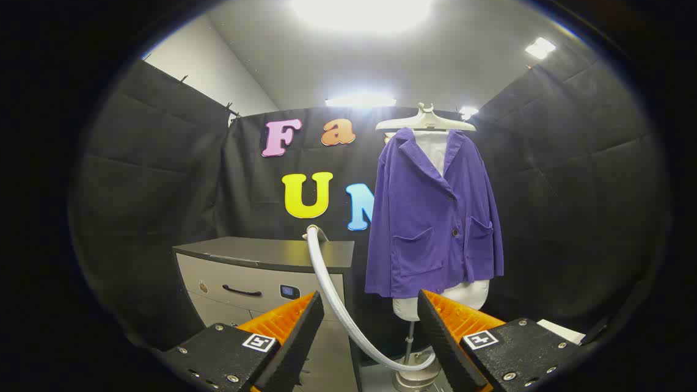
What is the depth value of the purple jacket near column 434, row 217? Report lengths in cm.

About 53.5 cm from the camera.

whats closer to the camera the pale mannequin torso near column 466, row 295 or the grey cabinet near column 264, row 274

The grey cabinet is nearer the lens.

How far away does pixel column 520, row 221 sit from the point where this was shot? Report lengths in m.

Depth: 0.697 m.

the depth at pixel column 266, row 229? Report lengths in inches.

It's about 43.2 in away.

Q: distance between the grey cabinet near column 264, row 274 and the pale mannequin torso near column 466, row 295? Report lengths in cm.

Approximately 53.2 cm.

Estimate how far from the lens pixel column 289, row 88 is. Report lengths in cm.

It's roughly 265.9 cm from the lens.

